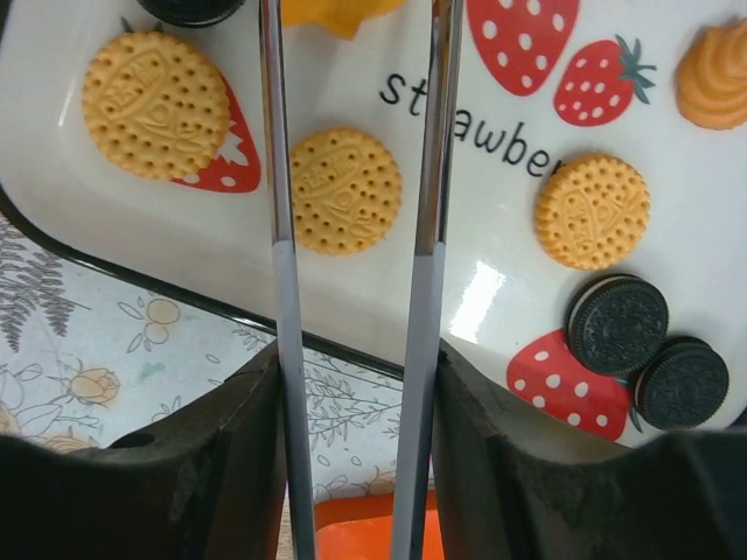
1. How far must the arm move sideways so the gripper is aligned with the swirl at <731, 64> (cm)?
right by 14.4
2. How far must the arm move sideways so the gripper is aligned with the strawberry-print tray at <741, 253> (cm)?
right by 17.8
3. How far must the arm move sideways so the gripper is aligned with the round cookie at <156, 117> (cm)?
left by 7.0
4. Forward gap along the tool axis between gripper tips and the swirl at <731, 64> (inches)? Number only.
4.3
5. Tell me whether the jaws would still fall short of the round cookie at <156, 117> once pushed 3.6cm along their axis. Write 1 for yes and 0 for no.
1
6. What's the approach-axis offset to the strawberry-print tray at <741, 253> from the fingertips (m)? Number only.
0.080
